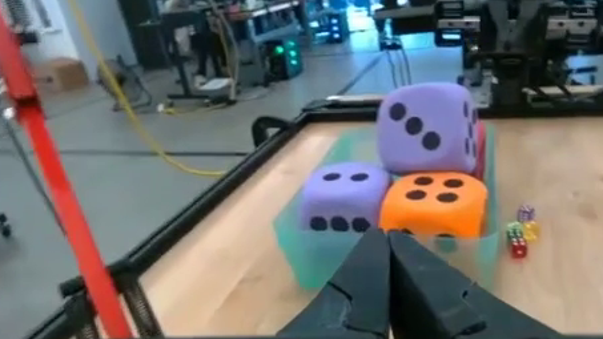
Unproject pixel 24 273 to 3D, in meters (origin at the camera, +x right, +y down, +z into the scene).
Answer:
(-1.290, 0.488, 2.151)

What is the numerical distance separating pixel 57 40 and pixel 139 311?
701.7cm

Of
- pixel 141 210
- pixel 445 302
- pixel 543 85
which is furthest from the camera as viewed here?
pixel 141 210

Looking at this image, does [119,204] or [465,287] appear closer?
[465,287]

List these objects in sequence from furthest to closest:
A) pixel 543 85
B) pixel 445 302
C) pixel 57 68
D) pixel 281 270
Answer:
pixel 57 68 > pixel 543 85 > pixel 281 270 > pixel 445 302

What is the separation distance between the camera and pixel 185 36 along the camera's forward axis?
4.459 meters

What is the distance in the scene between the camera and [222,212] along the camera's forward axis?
1.813 feet

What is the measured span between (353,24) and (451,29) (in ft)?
17.109

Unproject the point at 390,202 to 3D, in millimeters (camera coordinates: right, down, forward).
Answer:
(71, 26, 336)

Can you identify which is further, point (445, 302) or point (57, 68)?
point (57, 68)

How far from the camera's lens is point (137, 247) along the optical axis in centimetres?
47.7

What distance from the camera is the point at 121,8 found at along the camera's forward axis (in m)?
5.407

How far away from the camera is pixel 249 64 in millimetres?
4855

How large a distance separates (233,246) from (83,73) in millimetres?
6483

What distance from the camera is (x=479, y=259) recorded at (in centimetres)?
30.5

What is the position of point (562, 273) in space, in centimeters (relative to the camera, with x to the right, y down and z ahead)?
(21.8, 8.7, 33.8)

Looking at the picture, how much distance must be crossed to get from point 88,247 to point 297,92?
13.868ft

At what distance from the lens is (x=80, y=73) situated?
20.061 ft

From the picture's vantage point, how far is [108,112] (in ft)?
16.319

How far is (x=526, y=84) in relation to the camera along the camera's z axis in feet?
2.183

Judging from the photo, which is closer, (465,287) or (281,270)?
(465,287)

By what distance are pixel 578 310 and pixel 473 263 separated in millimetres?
88

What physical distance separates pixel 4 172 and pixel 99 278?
4.071 meters
